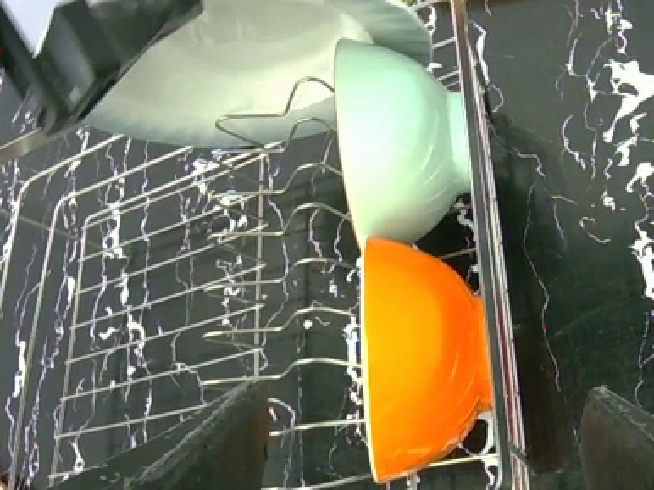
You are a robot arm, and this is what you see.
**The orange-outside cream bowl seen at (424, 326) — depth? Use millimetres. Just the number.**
282

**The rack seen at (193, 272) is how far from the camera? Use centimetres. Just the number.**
52.4

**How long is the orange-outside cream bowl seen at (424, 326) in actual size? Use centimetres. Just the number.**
9.6

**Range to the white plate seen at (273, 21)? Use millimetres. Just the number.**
354

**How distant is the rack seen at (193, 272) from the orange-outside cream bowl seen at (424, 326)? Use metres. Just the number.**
0.306

